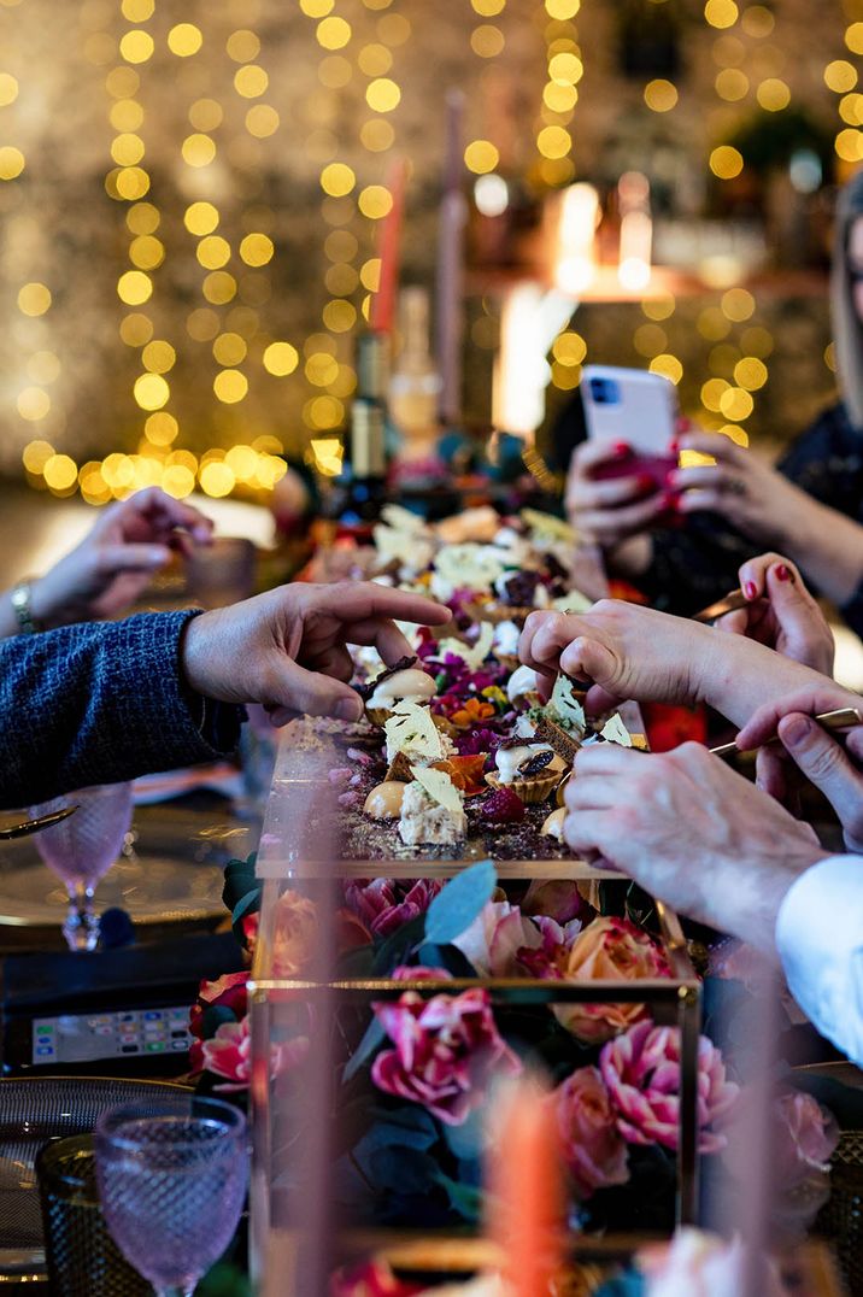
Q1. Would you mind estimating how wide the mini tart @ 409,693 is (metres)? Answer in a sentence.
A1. A grasp on the mini tart @ 409,693 requires a jaw opening of about 0.04 meters.

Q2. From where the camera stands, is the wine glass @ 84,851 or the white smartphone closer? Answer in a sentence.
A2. Between the wine glass @ 84,851 and the white smartphone, the one closer to the camera is the wine glass.

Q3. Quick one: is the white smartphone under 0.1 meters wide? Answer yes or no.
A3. yes

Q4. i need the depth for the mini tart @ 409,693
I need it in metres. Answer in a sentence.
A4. From where the picture was taken, the mini tart @ 409,693 is about 1.32 meters away.

